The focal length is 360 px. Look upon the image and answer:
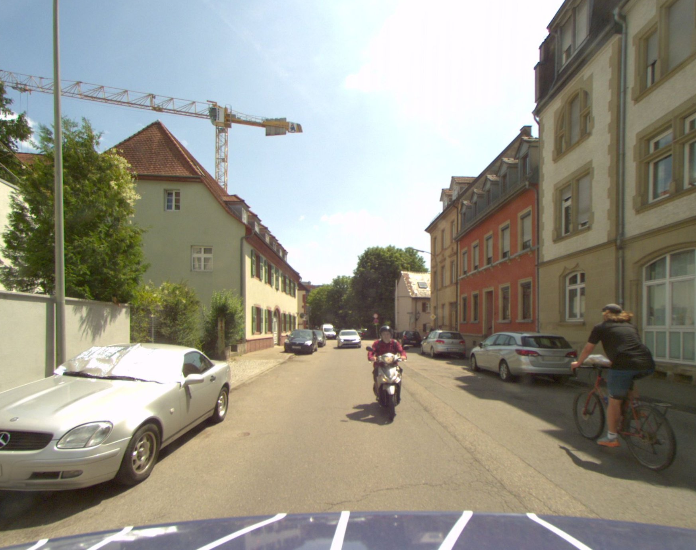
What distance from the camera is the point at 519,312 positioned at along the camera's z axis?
707 inches

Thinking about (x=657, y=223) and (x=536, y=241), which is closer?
(x=657, y=223)

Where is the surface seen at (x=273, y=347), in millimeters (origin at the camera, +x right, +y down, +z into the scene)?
(-5619, 5502, 26408)

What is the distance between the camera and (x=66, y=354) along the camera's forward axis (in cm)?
672

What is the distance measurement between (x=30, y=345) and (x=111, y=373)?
113 inches

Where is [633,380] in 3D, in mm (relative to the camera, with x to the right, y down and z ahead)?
(3030, 1124, 3741)

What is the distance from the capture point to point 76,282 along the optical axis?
729 centimetres

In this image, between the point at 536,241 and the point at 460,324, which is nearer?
the point at 536,241

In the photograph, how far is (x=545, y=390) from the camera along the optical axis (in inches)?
380

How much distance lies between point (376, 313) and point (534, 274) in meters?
37.6

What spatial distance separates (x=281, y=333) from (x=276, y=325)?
1.48m

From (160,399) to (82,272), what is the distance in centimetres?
510

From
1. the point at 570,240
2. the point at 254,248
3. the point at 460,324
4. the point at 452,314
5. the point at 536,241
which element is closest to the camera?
the point at 570,240

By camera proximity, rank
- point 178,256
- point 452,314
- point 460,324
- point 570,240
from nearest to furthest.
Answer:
point 570,240, point 178,256, point 460,324, point 452,314

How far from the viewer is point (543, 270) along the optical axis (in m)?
15.6

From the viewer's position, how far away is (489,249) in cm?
2255

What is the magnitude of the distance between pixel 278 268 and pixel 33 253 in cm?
2197

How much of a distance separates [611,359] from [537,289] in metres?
13.5

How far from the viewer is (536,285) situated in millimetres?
16547

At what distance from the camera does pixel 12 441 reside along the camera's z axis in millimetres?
2852

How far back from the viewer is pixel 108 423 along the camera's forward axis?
3367mm

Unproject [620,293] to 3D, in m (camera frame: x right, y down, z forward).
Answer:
(8.42, 0.62, 11.32)
